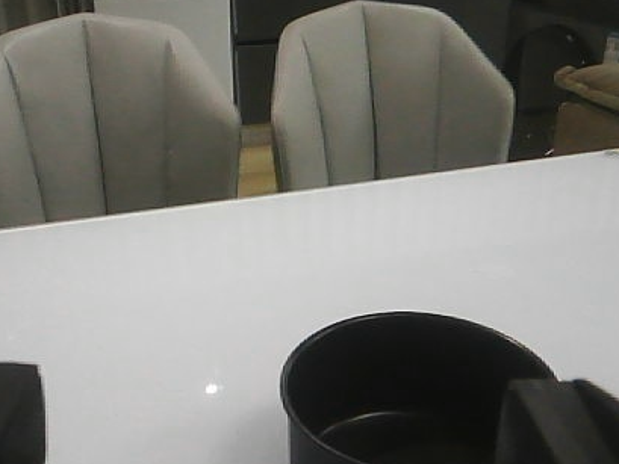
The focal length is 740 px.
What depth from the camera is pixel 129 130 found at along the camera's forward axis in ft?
4.42

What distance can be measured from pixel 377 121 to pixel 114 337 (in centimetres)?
91.7

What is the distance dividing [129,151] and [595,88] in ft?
3.75

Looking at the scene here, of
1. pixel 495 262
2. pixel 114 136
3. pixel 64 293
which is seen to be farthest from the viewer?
pixel 114 136

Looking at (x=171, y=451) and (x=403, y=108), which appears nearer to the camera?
(x=171, y=451)

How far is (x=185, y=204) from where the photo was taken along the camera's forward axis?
1.37 meters

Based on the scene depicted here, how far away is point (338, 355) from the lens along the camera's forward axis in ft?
1.71

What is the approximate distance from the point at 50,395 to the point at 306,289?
26.7 centimetres

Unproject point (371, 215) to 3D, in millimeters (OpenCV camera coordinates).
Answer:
(75, -20, 908)

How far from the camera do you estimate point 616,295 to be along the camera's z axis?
730mm

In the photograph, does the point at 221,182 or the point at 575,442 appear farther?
the point at 221,182

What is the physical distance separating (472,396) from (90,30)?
3.558 ft

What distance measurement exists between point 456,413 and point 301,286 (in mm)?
258

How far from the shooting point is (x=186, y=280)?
761mm

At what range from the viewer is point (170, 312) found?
2.313 feet

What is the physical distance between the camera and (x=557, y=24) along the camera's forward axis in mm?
2219

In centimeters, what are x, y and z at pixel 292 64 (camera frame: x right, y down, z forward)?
(-3.1, -30.4, 135.2)

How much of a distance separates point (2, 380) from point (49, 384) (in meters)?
0.55

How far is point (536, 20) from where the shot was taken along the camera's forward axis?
2.31 m

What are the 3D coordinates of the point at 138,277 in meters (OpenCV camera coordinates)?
(-0.179, 0.048, 0.769)

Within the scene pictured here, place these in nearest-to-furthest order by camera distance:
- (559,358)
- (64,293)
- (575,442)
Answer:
(575,442) → (559,358) → (64,293)

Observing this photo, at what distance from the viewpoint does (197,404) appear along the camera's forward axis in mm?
574

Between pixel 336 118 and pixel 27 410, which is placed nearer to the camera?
pixel 27 410
